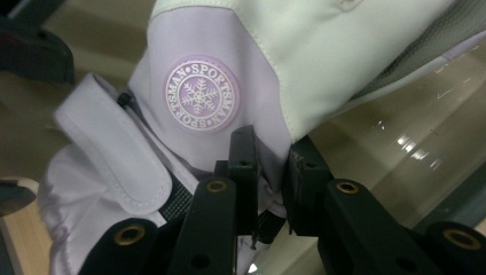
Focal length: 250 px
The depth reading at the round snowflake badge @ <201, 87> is 8.0 cm.
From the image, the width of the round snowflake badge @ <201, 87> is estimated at 2.4 cm.
